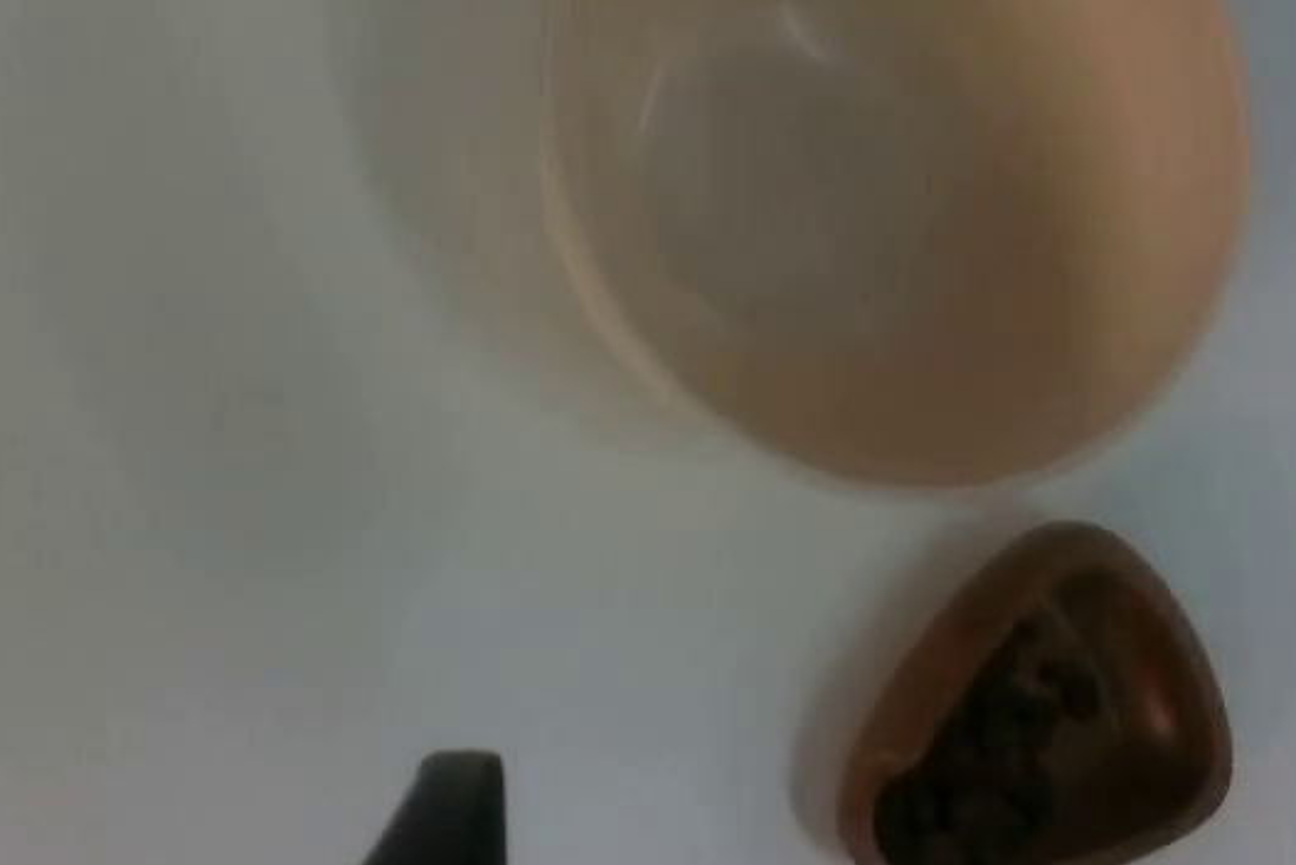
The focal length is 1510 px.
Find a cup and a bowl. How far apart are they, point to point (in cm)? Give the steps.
Cup: pixel (1031, 743), depth ≈ 33.4 cm
Bowl: pixel (895, 141), depth ≈ 34.6 cm
Offset in the image plane ≈ 13.7 cm
Depth offset = 34.6 - 33.4 = 1.2 cm
Straight-line distance = √(offset in the image plane² + depth offset²) = √(13.7² + 1.2²) = 13.8 cm
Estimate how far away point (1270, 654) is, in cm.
36.7
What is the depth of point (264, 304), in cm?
31.5
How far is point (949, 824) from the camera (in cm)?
32.8
